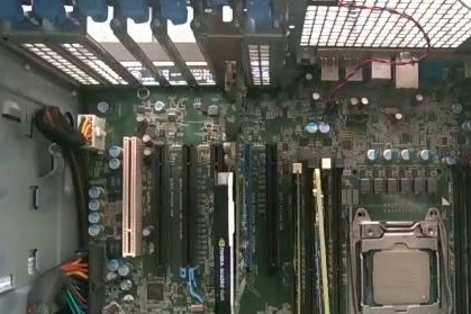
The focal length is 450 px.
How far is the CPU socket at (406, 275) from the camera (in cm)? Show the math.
Real size ≈ 7.3 cm
Edge pixels: (353, 275), (447, 275)
Size in the image = 447 − 353 = 94 px
Distance from the camera = focal length × real size ÷ size in the image = 450 × 7.3 ÷ 94 = 34.9 cm
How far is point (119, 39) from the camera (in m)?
0.239
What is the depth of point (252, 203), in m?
0.335
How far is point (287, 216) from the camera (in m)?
0.337
